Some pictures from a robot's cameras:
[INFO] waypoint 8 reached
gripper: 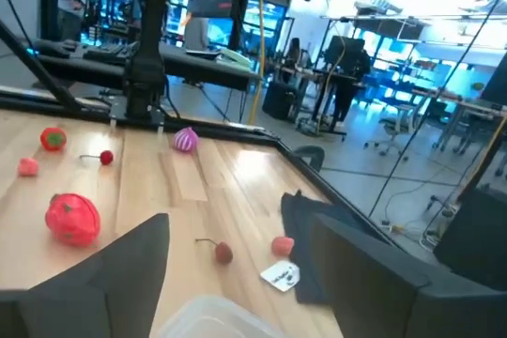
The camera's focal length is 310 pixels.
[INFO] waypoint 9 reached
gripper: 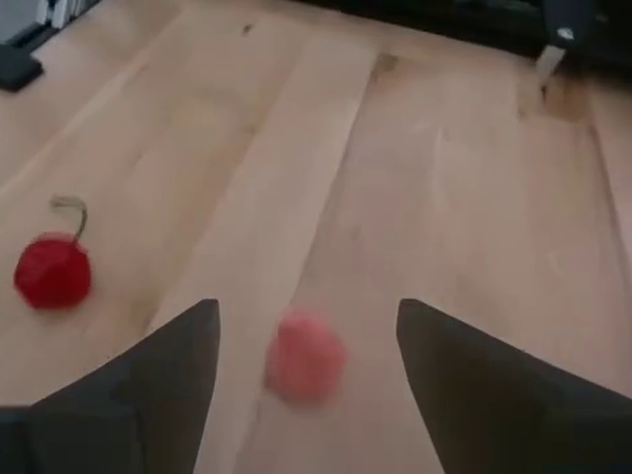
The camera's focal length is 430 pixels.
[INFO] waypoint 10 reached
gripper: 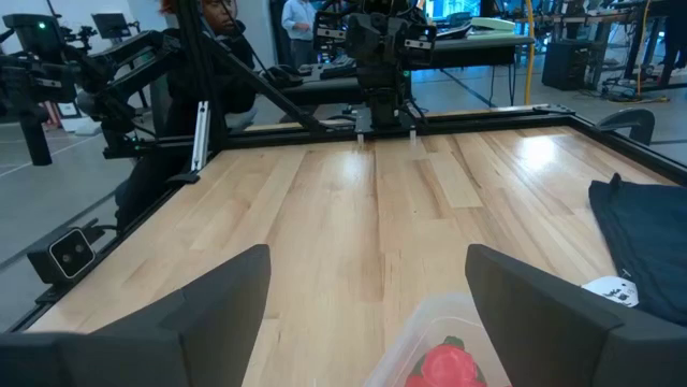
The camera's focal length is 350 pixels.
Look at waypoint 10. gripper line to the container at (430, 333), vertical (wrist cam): Down 11 cm.
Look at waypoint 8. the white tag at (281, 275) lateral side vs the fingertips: Right.
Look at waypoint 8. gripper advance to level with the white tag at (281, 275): 19 cm.
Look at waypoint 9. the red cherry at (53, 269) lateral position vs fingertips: Left 9 cm.
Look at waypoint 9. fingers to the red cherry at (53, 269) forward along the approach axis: 4 cm.
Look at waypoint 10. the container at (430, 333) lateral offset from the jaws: Right 5 cm.
